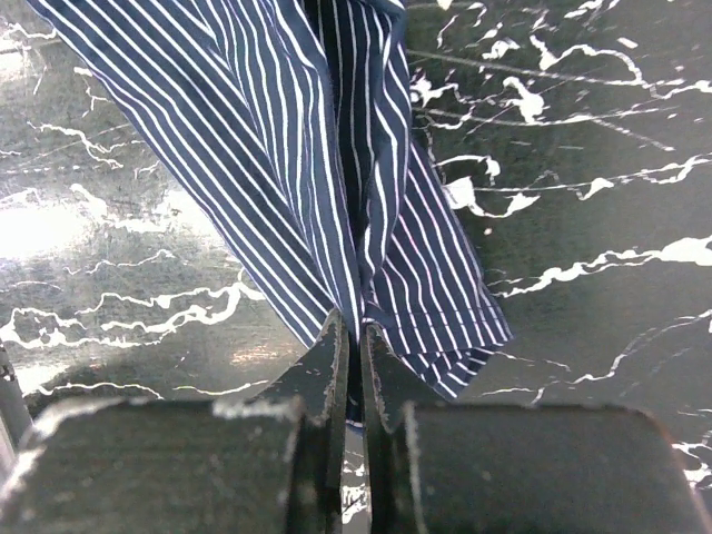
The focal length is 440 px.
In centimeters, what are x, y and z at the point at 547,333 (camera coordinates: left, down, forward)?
(-9.1, 3.0, 21.0)

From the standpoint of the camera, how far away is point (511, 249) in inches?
7.93

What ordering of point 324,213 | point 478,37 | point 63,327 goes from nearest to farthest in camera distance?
point 324,213 < point 478,37 < point 63,327

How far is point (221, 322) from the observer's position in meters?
0.225

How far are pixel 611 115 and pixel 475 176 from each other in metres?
0.061

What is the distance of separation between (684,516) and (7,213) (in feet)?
0.932

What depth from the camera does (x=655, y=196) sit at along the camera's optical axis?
0.621ft

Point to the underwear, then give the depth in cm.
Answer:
(278, 145), 16.3 cm

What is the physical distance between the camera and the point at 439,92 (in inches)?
7.37

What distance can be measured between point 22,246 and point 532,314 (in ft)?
0.860

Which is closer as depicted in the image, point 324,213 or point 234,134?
point 324,213

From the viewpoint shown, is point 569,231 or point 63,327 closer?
point 569,231

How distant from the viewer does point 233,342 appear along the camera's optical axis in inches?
8.97

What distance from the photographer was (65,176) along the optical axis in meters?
0.213

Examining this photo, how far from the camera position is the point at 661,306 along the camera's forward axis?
0.661ft

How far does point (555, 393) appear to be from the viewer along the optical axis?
21.8cm

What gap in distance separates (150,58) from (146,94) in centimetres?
1.5

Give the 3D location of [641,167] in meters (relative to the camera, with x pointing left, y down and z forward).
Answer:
(-0.122, -0.045, 0.187)
